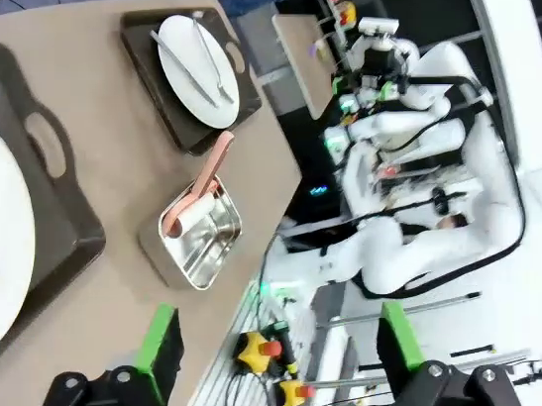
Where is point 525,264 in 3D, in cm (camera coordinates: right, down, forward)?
(239.6, 56.8, 276.4)

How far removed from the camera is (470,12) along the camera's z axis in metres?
3.40

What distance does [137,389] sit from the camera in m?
0.09

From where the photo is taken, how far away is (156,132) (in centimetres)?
55.7

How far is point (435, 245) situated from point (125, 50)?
0.79m

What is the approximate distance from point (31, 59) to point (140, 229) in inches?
10.93

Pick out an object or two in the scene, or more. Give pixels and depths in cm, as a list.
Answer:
- table (129, 108): 51.2 cm

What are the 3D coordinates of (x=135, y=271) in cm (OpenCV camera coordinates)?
(-18.1, 9.1, 45.2)

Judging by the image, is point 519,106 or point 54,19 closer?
point 54,19

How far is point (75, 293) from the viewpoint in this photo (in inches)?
14.22

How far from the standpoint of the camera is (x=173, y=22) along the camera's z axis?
2.049ft

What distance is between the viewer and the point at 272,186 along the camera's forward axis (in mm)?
888

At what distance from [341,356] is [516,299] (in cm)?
225.1

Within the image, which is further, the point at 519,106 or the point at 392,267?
the point at 519,106

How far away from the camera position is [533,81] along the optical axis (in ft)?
10.82

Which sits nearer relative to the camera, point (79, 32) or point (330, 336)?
point (79, 32)

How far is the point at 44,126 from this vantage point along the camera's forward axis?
371 mm

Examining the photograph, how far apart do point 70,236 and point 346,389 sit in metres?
1.24
